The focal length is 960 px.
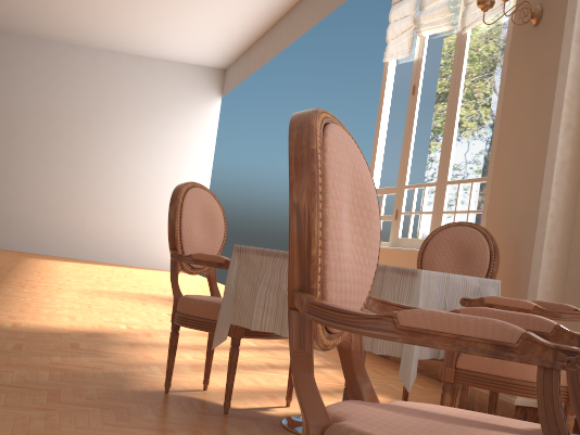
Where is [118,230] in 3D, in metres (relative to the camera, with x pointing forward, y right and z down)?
(18.16, -3.26, 0.25)

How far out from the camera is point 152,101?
18.3 meters

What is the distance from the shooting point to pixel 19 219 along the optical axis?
1773 cm

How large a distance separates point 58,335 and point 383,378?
6.45 feet

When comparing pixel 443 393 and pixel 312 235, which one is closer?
pixel 312 235

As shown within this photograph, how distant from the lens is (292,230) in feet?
4.91

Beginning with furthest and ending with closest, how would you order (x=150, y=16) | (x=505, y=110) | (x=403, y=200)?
(x=150, y=16), (x=403, y=200), (x=505, y=110)

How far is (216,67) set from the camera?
60.9 ft

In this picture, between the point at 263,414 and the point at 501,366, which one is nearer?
the point at 501,366

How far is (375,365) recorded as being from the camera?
651 centimetres

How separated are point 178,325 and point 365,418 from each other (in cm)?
265

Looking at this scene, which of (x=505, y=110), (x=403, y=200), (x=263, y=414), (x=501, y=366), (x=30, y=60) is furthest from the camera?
(x=30, y=60)

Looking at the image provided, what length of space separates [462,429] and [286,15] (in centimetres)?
1250

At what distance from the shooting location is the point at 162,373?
4669 mm

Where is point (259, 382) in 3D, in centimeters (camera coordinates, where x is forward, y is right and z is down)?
(486, -16, 84)

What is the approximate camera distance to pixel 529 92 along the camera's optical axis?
4.68 m

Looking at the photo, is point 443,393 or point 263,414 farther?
point 263,414

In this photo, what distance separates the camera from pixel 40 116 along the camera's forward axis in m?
17.8

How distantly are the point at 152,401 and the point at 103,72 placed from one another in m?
15.0

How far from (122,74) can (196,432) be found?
1548cm

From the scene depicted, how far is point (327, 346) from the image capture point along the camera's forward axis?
1651 mm

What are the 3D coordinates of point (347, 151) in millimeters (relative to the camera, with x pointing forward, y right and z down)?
(1660, 96, -113)

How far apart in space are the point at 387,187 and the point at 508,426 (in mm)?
6463
